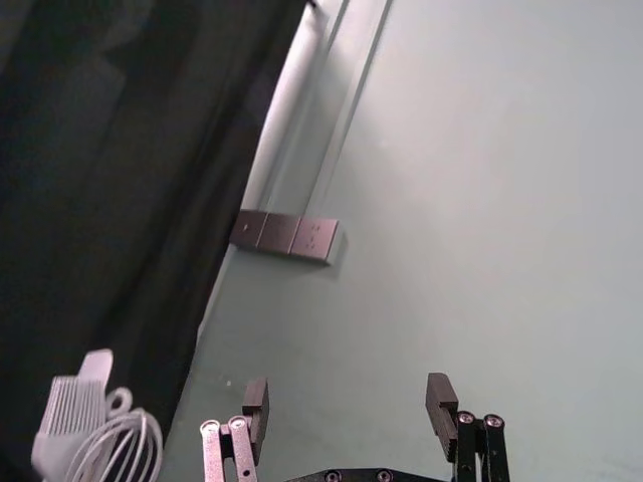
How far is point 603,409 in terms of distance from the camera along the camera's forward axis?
1.817ft

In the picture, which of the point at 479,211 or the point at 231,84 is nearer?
the point at 479,211

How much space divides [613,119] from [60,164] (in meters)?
0.96

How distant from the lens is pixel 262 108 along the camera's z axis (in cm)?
97.2

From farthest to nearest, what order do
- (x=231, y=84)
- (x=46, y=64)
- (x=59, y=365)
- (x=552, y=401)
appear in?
(x=231, y=84), (x=59, y=365), (x=46, y=64), (x=552, y=401)

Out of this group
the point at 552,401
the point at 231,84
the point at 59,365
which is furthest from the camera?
the point at 231,84

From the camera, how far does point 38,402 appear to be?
2.318ft

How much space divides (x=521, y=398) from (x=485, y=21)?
2.497 ft

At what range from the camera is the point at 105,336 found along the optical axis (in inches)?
30.51

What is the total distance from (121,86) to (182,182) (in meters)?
0.21

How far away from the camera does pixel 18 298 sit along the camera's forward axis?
66.6cm

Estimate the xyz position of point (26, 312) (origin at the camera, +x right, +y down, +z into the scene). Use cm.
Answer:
(-50.8, 12.2, 67.7)

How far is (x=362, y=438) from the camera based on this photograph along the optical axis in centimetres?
67.8

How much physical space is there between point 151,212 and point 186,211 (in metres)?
0.08

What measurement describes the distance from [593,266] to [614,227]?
0.07m

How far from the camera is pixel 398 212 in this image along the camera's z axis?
0.79 meters

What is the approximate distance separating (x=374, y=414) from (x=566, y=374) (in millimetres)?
308

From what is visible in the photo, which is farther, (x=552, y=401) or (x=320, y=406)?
(x=320, y=406)

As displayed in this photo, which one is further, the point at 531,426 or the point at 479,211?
the point at 479,211

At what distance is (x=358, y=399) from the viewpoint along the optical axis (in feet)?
2.31

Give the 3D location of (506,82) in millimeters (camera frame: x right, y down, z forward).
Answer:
(371, -318, 783)

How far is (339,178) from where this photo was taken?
2.887 ft

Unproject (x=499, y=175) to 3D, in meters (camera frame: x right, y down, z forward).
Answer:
(0.332, -0.124, 0.730)
